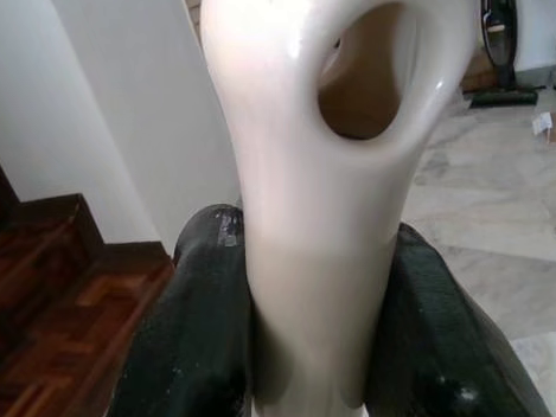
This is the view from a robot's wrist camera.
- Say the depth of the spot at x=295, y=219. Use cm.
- It's about 6.0 centimeters away.
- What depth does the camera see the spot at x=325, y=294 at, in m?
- Maybe 0.065 meters.
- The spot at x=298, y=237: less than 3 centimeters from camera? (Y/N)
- N
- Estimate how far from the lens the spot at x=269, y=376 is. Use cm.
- I'd estimate 7.4 centimeters.
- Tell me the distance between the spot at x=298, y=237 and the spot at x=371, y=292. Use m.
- My estimate is 0.013 meters.
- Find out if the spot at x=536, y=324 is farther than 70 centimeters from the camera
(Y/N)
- Y
